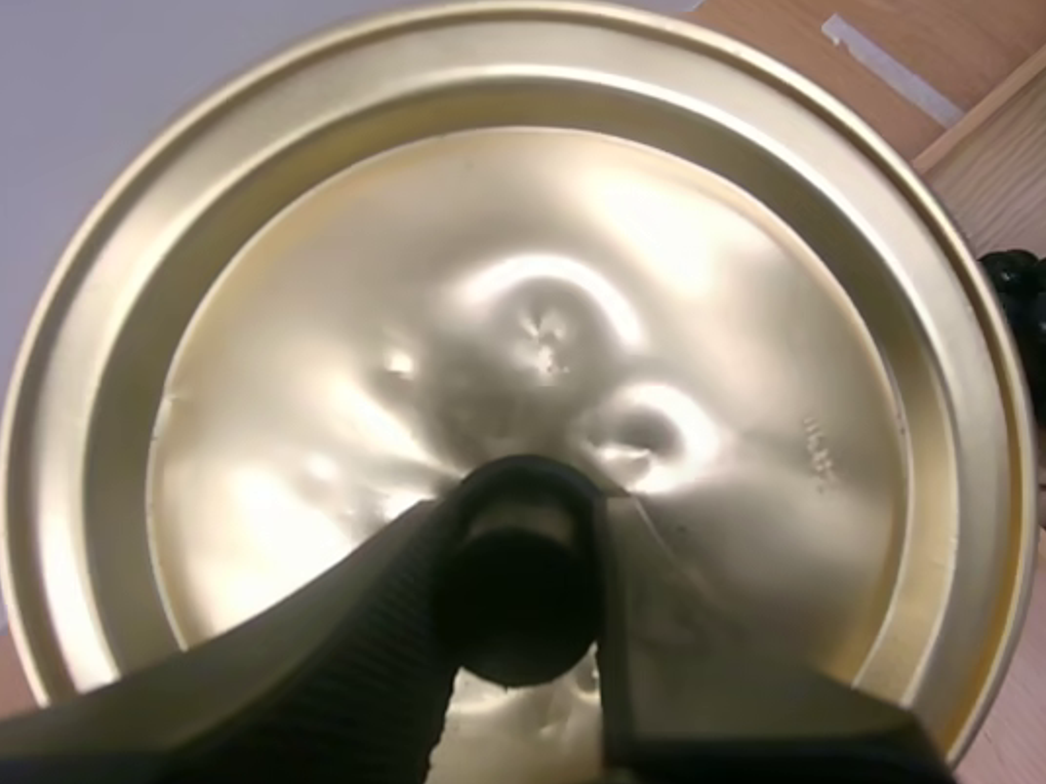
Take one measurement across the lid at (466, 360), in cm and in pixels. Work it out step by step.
Real size ≈ 20.6 cm
Edge pixels: (30, 332), (1023, 396)
Apparent size = √((1023 - 30)² + (396 - 332)²) = 995 px
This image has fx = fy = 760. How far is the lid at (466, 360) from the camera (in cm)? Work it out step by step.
Depth = focal length · real size / apparent size = 760 · 20.6 / 995 = 15.7 cm
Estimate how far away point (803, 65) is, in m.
0.394
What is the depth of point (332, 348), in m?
0.162
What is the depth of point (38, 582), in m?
0.149
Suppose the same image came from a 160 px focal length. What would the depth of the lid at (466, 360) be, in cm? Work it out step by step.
Depth = focal length · real size / apparent size = 160 · 20.6 / 995 = 3.3 cm
